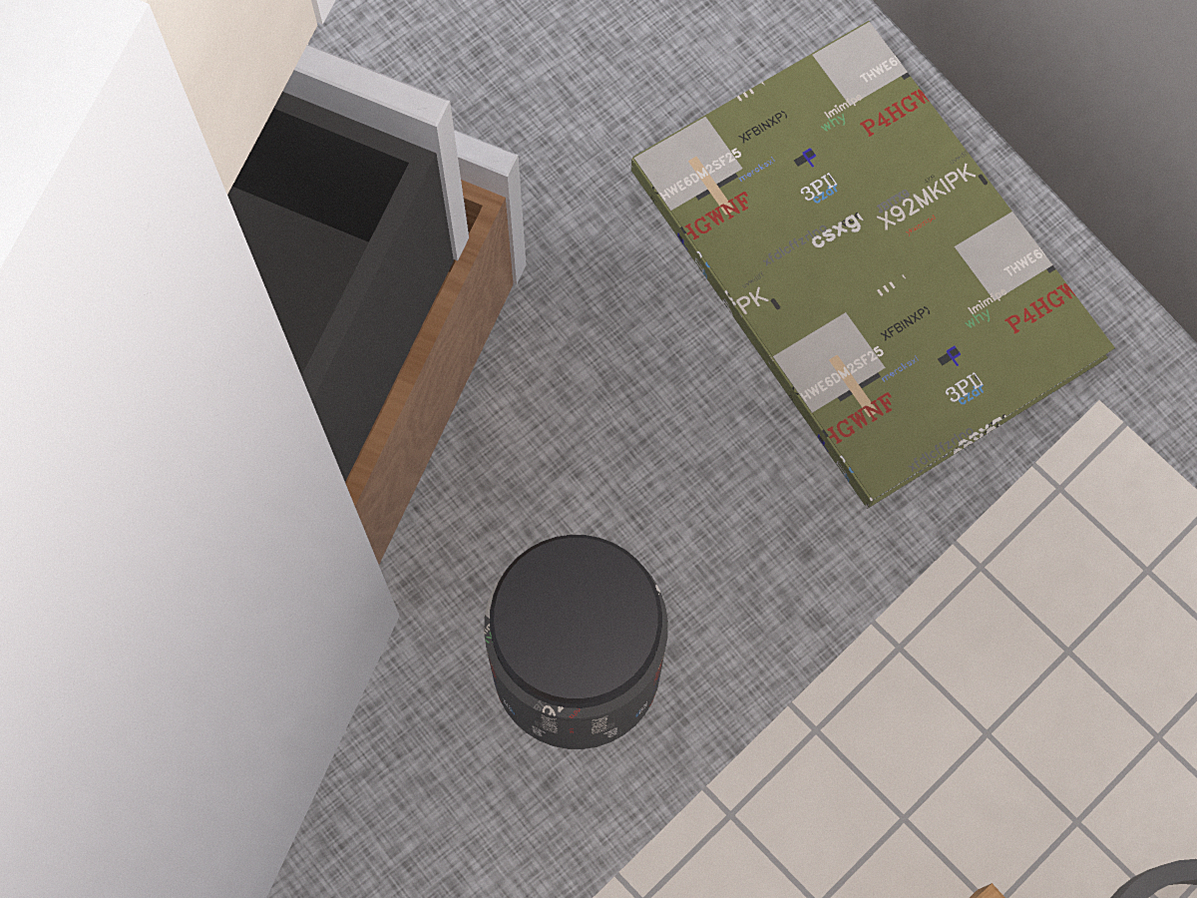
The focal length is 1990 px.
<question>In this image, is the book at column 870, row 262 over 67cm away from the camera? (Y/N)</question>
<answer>Y</answer>
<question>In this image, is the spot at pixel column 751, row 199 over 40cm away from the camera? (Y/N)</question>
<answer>Y</answer>
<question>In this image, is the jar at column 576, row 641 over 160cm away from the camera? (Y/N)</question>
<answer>N</answer>
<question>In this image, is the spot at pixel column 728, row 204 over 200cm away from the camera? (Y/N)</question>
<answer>N</answer>
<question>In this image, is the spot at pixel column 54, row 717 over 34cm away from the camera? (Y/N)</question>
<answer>Y</answer>
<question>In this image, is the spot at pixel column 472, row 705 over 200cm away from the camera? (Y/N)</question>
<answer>N</answer>
